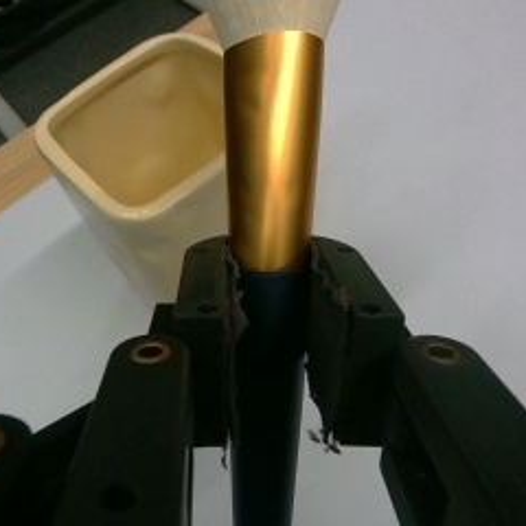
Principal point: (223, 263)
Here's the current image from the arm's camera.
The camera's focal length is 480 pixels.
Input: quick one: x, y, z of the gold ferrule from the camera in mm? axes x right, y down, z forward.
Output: (8, -33, 80)
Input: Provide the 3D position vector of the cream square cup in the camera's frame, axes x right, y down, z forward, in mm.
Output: (-44, -59, 221)
